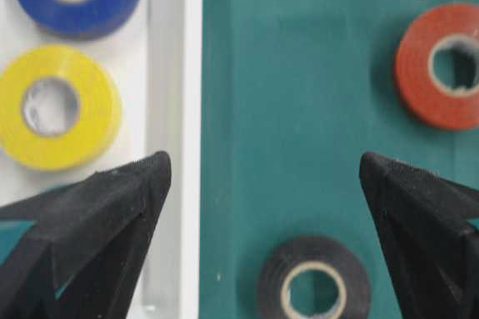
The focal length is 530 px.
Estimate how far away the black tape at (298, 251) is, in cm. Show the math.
Physical size ≈ 6.2 cm
Opposite edges: (260, 279), (367, 279)
Apparent size = 367 − 260 = 107 px
Depth = focal length × physical size / apparent size = 530 × 6.2 / 107 = 30.7 cm
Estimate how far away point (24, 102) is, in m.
0.319
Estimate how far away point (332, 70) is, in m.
0.336
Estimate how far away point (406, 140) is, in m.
0.330
